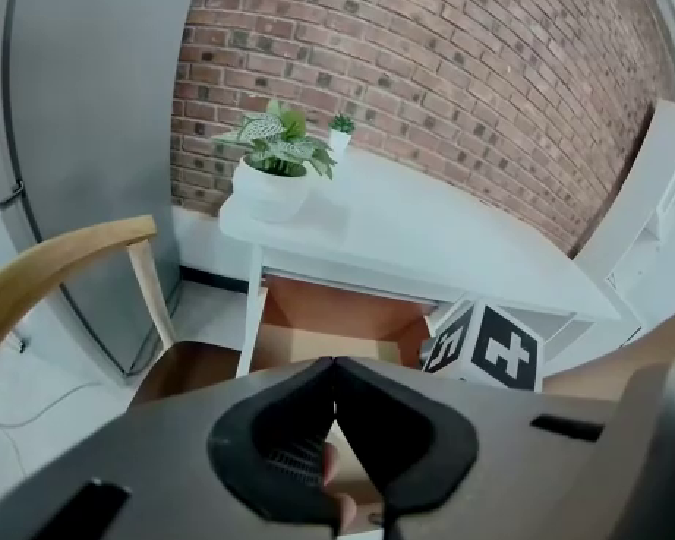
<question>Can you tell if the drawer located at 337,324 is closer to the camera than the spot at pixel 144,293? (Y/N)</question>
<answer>N</answer>
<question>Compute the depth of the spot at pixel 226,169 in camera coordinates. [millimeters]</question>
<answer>approximately 681 millimeters</answer>
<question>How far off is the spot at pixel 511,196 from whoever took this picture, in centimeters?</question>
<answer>approximately 81.6 centimeters</answer>
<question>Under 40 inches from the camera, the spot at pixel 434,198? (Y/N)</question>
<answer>Y</answer>
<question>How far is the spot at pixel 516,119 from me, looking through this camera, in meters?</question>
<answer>approximately 0.597 meters</answer>
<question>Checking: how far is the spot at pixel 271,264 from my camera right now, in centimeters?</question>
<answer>approximately 26.3 centimeters</answer>
